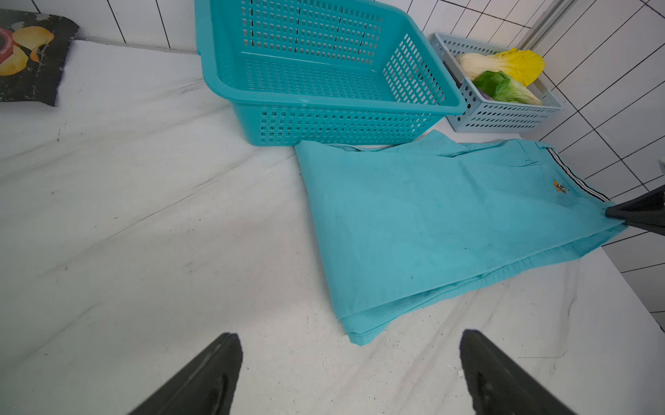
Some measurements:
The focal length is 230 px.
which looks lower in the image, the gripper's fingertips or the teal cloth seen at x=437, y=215 The gripper's fingertips
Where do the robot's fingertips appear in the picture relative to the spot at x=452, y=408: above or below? Above
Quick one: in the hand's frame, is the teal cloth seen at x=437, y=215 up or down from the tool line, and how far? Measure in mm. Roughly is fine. Down: 73 mm
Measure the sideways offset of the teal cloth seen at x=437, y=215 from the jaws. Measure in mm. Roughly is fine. Right: 140 mm
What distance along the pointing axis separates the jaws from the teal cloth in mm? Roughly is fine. Roughly 230 mm
